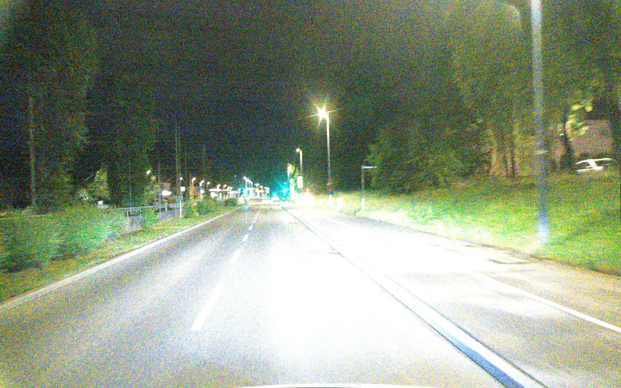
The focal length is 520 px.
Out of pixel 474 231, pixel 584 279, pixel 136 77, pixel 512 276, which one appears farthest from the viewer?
pixel 136 77

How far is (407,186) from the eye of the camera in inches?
1572

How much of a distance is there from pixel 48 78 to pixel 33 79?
1.02 metres

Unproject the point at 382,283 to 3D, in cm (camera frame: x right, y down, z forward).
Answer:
(115, 152, 899)

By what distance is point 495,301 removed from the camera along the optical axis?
6969 millimetres

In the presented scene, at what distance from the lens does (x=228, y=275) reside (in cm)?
1050

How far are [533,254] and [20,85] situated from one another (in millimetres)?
13441

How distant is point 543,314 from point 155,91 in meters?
21.0

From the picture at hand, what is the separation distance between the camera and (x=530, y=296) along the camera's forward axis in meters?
7.22

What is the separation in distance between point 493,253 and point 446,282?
140 inches

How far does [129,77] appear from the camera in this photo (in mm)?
23349

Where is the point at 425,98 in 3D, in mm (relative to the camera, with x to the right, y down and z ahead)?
(7727, -6153, 36623)

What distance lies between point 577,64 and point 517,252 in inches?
311

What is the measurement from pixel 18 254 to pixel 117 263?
7.79ft

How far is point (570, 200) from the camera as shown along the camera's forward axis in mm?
14473

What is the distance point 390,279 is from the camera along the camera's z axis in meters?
9.00

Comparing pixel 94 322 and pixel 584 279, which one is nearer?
pixel 94 322

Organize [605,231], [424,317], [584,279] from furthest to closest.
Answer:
[605,231], [584,279], [424,317]

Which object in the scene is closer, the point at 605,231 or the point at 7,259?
the point at 7,259

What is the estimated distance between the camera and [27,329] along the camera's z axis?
6.55 m

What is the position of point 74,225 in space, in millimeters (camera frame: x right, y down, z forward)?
(-5874, 802, 12718)

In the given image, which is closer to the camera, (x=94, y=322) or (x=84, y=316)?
(x=94, y=322)

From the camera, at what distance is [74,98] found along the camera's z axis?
1449cm
